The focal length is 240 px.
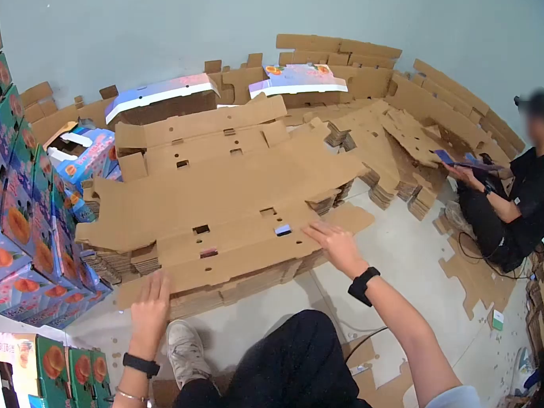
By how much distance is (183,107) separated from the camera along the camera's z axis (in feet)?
3.40

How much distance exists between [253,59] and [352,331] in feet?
3.91

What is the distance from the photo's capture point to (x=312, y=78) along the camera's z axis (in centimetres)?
111.6

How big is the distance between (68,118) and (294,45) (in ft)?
3.82

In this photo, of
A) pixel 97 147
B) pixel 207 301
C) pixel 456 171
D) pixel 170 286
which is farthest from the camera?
pixel 456 171

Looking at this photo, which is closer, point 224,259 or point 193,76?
point 224,259

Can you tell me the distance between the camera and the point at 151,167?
0.68 metres

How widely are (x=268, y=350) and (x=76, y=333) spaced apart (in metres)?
0.58

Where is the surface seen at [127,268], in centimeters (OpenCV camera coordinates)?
(-41.1, 19.1, 59.0)

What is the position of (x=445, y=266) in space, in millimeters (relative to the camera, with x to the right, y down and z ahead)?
(700, 248, 759)

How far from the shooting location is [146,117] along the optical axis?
3.173 ft

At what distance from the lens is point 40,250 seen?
0.28 metres

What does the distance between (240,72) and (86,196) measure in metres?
0.88

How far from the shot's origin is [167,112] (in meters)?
1.01

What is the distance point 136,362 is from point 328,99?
1472 mm

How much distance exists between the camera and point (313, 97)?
1237mm

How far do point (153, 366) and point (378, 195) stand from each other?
2.874 ft

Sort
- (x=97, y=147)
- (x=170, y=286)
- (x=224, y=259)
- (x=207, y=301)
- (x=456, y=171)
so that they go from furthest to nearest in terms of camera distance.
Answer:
(x=456, y=171)
(x=97, y=147)
(x=207, y=301)
(x=224, y=259)
(x=170, y=286)

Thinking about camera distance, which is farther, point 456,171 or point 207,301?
point 456,171

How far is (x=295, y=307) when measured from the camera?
2.081ft

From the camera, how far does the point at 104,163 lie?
676 mm

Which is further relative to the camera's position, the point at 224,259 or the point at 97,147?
the point at 97,147

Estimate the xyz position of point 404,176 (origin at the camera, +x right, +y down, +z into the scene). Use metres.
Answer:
(0.591, -0.116, 0.956)
